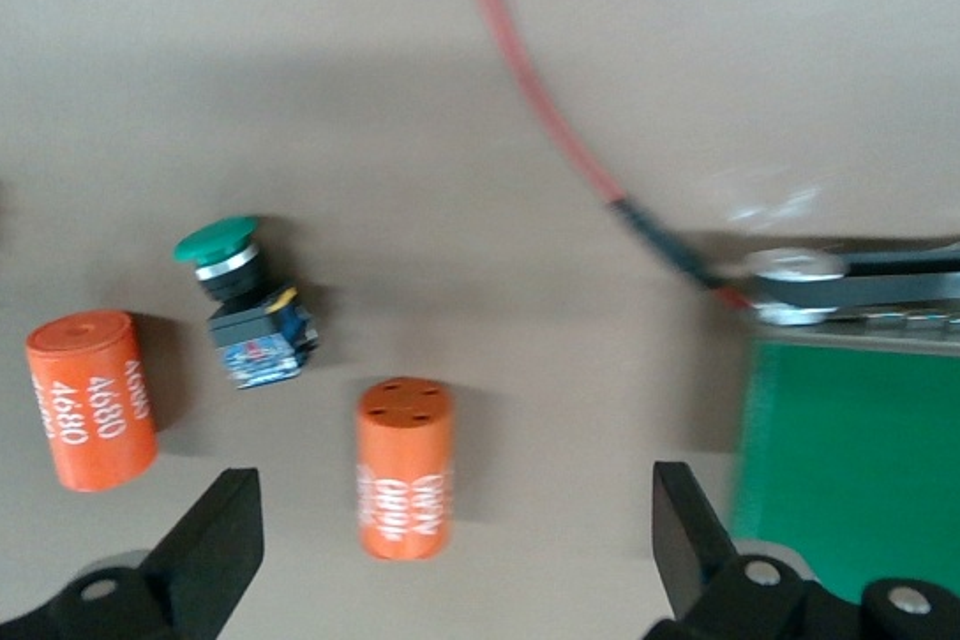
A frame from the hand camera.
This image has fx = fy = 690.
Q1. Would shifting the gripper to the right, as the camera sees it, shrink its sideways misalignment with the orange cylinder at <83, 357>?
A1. No.

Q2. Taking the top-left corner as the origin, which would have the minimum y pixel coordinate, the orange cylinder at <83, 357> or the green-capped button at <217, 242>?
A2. The green-capped button.

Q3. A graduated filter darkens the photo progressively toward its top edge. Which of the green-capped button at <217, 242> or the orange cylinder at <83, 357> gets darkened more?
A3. The green-capped button.

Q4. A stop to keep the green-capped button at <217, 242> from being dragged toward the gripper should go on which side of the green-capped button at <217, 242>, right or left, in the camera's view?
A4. Right.

